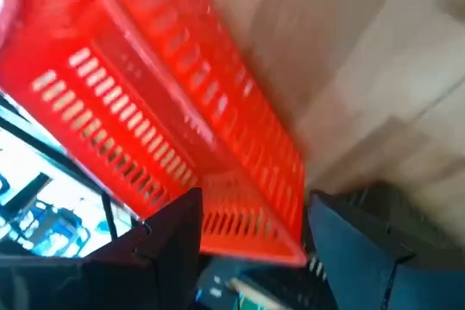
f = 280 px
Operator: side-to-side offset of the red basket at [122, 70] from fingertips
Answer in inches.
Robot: Left 3.0 in
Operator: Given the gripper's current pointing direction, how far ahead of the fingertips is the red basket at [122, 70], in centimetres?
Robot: 8.3 cm
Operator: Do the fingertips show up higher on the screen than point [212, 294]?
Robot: Yes
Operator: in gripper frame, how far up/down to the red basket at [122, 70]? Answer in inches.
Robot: Up 1.9 in
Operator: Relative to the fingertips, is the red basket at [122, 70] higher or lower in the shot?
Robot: Higher
